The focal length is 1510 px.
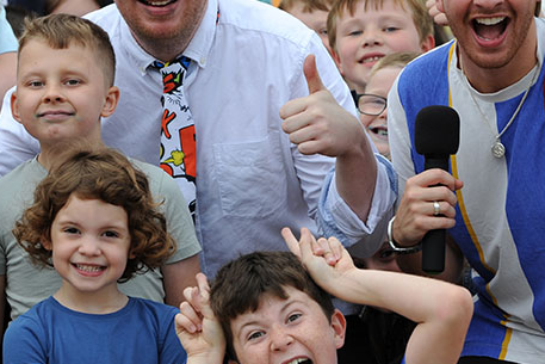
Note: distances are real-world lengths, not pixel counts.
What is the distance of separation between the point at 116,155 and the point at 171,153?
1.67ft

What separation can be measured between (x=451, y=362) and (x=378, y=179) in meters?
0.71

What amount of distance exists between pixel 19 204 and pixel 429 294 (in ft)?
4.10

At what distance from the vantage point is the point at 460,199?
14.3ft

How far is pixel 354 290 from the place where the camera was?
12.9 ft

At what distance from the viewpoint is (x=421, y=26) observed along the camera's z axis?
5.83 m

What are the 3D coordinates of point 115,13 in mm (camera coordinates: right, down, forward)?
(-514, -549, 4910)

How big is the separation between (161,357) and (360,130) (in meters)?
0.84

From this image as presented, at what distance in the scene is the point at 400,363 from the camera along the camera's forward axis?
4474 mm

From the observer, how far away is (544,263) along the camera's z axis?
14.1 feet

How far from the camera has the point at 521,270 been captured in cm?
433

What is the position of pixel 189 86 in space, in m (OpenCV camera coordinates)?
(-0.26, -0.30, 4.74)

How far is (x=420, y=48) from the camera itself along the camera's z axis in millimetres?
5804

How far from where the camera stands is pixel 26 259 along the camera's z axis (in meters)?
4.36

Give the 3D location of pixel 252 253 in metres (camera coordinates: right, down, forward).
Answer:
(-0.06, 0.20, 4.23)

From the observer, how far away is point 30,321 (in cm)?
414

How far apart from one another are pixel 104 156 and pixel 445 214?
97 cm

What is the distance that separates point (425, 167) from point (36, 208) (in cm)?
109
